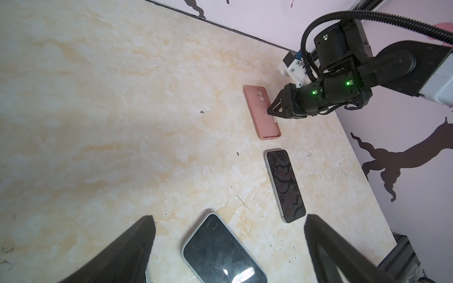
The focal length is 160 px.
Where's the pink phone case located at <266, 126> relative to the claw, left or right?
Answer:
Right
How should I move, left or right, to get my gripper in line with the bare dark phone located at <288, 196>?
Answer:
Right
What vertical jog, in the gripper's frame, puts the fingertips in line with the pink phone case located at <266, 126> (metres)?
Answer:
0.080 meters down
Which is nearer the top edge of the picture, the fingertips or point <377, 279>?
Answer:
The fingertips
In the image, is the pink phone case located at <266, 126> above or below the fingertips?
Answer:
Above
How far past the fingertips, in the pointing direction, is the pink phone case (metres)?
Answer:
0.322 meters
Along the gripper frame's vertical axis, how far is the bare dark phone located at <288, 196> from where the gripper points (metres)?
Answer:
0.188 meters down
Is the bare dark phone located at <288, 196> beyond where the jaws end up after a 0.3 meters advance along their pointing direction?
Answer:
No
